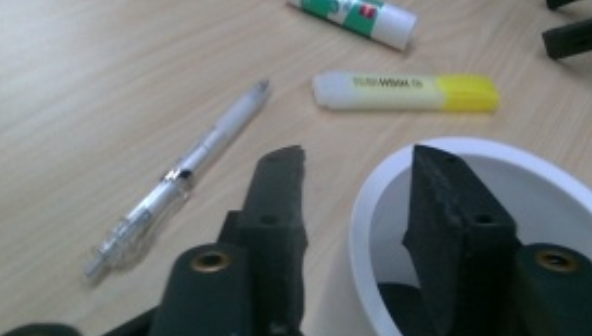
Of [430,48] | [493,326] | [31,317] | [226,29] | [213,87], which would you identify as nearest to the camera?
[493,326]

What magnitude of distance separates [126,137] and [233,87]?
6.9 centimetres

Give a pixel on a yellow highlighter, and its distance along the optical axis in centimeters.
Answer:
(406, 92), 28.5 centimeters

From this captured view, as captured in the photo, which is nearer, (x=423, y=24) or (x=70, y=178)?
(x=70, y=178)

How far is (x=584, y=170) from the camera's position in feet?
0.936

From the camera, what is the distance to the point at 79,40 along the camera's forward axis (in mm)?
284

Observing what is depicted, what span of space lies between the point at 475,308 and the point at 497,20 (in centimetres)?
37.1

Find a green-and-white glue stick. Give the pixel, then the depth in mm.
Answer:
[350,1], 319 mm

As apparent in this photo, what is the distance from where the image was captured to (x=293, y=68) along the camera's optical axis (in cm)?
30.1

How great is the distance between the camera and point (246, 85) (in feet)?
0.928

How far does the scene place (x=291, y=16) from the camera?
0.337 metres

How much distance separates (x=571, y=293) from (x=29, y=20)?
0.320 meters

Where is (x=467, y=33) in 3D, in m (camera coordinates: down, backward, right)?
(-0.107, -0.364, 0.136)

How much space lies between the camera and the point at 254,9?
334mm

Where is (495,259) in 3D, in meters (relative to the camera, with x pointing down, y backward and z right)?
(0.014, -0.073, 0.031)

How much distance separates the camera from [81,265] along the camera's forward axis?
198mm

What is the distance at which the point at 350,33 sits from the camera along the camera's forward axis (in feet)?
1.103

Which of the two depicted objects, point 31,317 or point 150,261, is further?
point 150,261

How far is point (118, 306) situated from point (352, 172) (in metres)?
0.131

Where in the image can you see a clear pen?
(178, 181)
